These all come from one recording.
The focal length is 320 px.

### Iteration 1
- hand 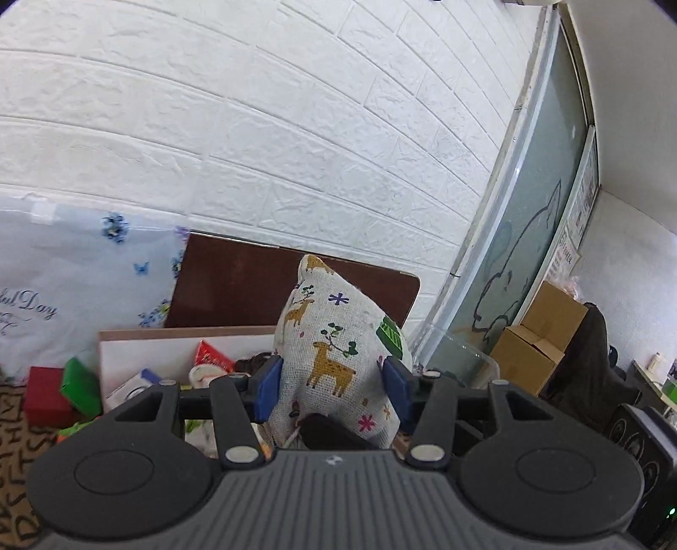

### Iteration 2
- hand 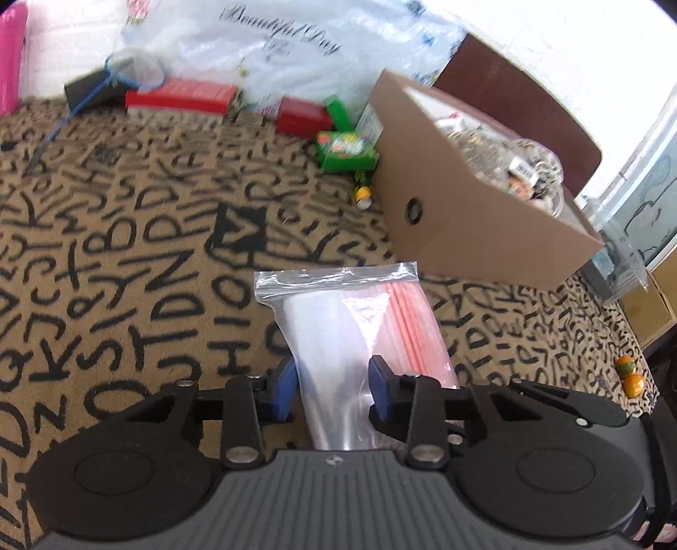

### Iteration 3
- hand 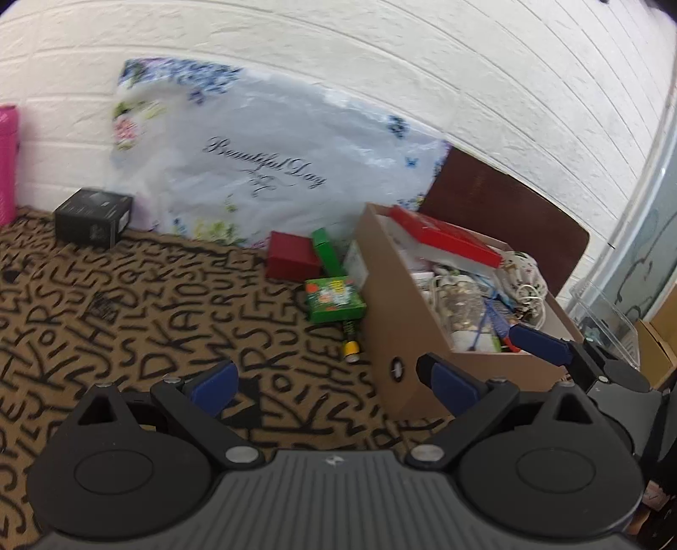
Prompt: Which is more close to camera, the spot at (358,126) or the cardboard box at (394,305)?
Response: The cardboard box at (394,305) is nearer the lens.

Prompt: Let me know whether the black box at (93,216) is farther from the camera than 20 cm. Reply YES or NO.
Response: YES

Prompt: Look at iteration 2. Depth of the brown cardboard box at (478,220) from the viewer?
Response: Close to 24.9 cm.

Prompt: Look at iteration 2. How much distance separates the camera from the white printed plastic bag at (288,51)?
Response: Estimated at 34.9 cm.

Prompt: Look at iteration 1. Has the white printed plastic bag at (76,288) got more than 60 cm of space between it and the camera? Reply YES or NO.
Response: NO

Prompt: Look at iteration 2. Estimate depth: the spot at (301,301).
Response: I'd estimate 17.2 cm.

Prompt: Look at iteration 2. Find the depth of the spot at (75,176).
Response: The camera is 21.3 cm from the spot at (75,176).

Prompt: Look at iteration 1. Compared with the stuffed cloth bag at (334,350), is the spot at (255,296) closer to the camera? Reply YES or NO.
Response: NO

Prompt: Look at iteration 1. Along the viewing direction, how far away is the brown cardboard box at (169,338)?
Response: That's 36.2 cm.

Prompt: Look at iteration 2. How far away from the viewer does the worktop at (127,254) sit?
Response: Its depth is about 19.8 cm.

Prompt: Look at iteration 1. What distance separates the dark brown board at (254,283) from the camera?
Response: It's roughly 43.4 cm from the lens.

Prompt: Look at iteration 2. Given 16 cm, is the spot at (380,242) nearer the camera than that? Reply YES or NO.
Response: NO

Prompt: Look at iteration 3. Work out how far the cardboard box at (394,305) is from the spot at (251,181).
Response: ~26.5 cm

